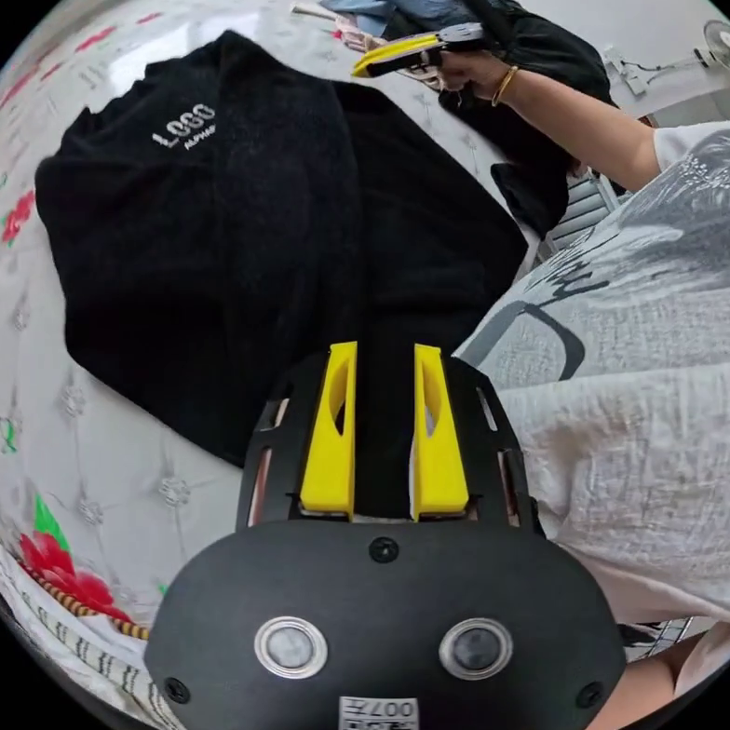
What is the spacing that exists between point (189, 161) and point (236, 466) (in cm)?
28.7

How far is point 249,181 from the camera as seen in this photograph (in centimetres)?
18.8

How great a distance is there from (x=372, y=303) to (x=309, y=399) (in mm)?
170

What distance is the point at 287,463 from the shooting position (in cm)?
7.3

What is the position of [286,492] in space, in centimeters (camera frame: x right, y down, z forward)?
(-2.2, 3.5, 6.6)

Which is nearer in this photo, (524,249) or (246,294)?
(246,294)

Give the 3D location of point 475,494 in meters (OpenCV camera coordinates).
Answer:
(0.029, 0.036, 0.063)

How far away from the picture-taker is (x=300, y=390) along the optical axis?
0.095 m

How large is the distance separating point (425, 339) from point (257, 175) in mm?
230

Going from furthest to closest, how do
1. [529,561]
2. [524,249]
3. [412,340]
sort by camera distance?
[524,249] > [412,340] > [529,561]

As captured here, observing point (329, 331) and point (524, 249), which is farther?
point (524, 249)

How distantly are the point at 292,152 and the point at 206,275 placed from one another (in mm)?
154

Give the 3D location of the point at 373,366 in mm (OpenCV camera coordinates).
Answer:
(8, 1, 243)

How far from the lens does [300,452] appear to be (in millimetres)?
75

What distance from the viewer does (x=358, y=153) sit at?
0.250 m

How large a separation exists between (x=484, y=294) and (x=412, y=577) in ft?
1.082

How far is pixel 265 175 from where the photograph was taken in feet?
0.634

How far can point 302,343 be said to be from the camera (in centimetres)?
21.4

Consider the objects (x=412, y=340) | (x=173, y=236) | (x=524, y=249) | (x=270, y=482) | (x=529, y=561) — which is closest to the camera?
(x=529, y=561)

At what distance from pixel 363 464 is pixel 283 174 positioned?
282mm

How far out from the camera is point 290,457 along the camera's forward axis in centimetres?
7.4

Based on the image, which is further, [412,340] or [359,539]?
[412,340]

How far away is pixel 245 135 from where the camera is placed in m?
0.192
